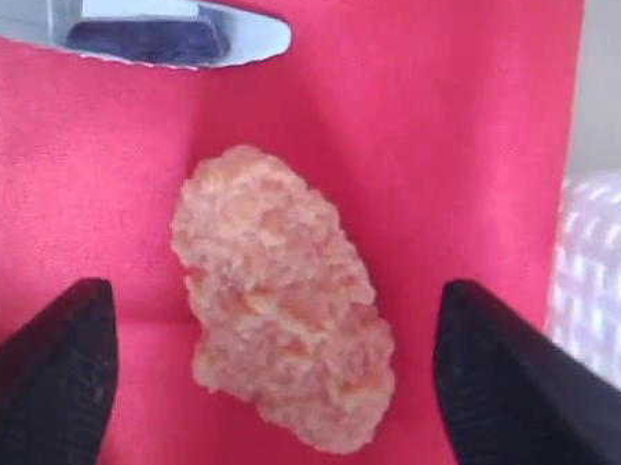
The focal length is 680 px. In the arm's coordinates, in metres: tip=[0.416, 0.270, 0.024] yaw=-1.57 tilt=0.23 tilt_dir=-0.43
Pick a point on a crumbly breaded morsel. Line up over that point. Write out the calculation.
Crumbly breaded morsel: pixel (278, 296)
Going straight down, the gripper lands at: (273, 299)
Error right in the picture ≈ 0.001 m
Error up in the picture ≈ 0.000 m
Picture right, in the arm's axes = (cos(yaw), sin(yaw)) = (cos(-1.57), sin(-1.57)) = (0.001, -1.000)
Picture up, in the arm's axes = (-sin(yaw), cos(yaw)) = (1.000, 0.001)
Move = error right * picture right + error up * picture up = 0.001 * (0.001, -1.000) + 0.000 * (1.000, 0.001) = (0.000, -0.001) m
Goal = tip + move = (0.416, 0.270) + (0.000, -0.001) = (0.416, 0.269) m
Distance to move = sqrt(0.000^2 + (-0.001)^2) = 0.001 m
Lined up before moving (within 0.02 m)? 0.001 < 0.02, so yes
